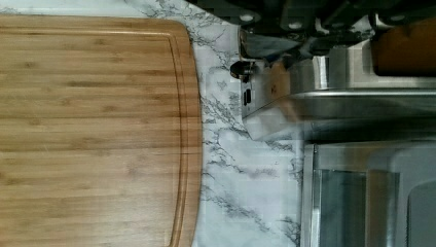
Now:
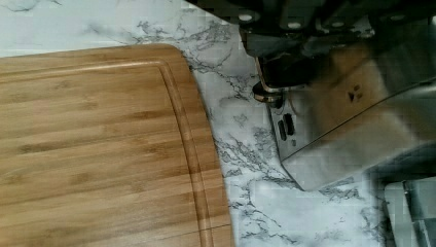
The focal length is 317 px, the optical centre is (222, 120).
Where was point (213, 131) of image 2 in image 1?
[200, 90]
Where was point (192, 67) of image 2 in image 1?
[193, 40]
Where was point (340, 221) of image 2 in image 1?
[275, 164]
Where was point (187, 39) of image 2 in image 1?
[192, 17]
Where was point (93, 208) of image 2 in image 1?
[114, 129]
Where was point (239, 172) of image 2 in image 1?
[214, 121]
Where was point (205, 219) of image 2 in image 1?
[185, 147]
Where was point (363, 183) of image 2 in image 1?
[297, 142]
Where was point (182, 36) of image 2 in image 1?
[189, 14]
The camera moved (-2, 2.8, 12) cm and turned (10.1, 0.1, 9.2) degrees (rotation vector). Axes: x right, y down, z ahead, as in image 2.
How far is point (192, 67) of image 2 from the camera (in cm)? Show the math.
Same point in image 1: (193, 40)
Lens distortion: small
Corrected for the turn = (193, 40) rotated by (-10.1, -0.1, -9.2) degrees = (186, 103)
Parallax in y = 103 - 67 = 36 px
Pixels from centre = 103 - 120 = -17 px
Depth = (focal length * move down - pixels from centre * move ahead) / parallax = (317 * 2.8 - (-17) * 12) / 36 = (887.6 - (-204)) / 36 = 1091.6 / 36 = 30.3 cm
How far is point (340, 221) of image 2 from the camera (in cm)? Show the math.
Same point in image 1: (275, 164)
Lens distortion: small
Corrected for the turn = (275, 164) rotated by (-10.1, -0.1, -9.2) degrees = (288, 213)
Parallax in x = 288 - 340 = -52 px
Pixels from centre = 288 - 222 = 66 px
Depth = (focal length * move right - pixels from centre * move ahead) / parallax = (317 * (-2) - 66 * 12) / (-52) = (-634 - 792) / (-52) = -1426 / (-52) = 27.4 cm
